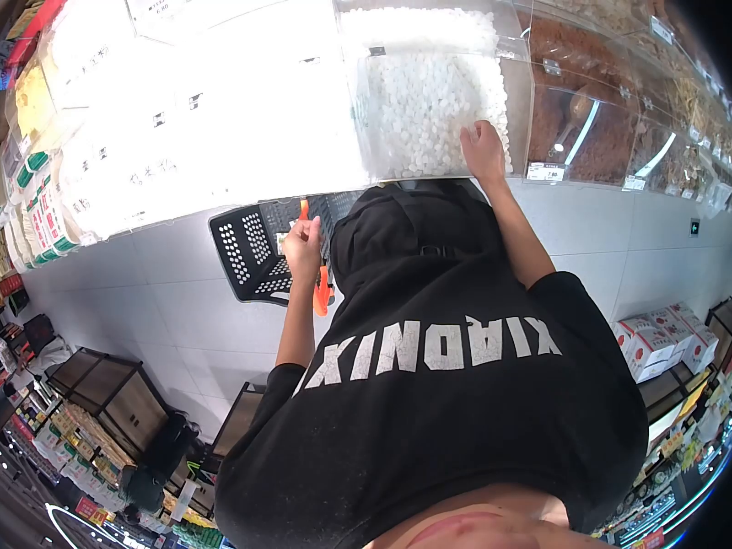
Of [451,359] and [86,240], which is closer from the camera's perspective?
[451,359]

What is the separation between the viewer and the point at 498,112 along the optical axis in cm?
49.7

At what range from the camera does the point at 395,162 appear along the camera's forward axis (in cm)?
53.9

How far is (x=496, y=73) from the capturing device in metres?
0.446

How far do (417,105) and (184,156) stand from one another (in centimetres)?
49.8

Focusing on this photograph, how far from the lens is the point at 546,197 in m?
1.348

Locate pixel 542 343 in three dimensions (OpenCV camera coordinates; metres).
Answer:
(0.171, 0.065, 0.225)

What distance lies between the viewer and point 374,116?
490mm

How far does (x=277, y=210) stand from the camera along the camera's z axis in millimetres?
1386

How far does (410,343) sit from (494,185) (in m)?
0.370

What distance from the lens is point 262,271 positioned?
124.6 cm

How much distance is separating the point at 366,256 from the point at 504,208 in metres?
0.261

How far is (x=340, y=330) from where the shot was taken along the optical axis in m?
0.294

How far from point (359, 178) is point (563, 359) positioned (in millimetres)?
452

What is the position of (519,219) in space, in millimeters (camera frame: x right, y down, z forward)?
(269, -95, 431)

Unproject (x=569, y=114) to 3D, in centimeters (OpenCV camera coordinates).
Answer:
(46.2, -34.7, 42.4)

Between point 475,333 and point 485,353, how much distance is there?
0.029 meters

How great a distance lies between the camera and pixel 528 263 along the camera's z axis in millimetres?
397

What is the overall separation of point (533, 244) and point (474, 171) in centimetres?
17.7
